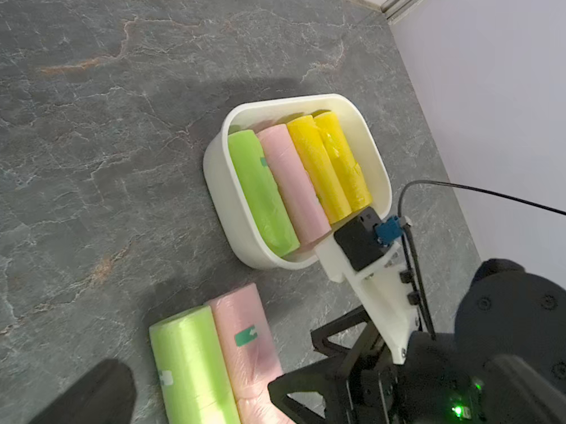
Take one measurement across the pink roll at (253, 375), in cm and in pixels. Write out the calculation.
Actual span ≈ 4.5 cm
Opposite edges: (231, 382), (281, 367)
Apparent span = sqrt((281 - 231)^2 + (382 - 367)^2) = 52 px
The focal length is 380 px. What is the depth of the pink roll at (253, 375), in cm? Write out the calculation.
Distance = focal length * actual span / apparent span = 380 * 4.5 / 52 = 32.9 cm
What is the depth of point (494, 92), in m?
0.76
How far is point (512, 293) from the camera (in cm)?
16.6
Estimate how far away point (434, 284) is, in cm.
62.3
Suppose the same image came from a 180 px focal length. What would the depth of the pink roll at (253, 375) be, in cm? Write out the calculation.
Distance = focal length * actual span / apparent span = 180 * 4.5 / 52 = 15.6 cm
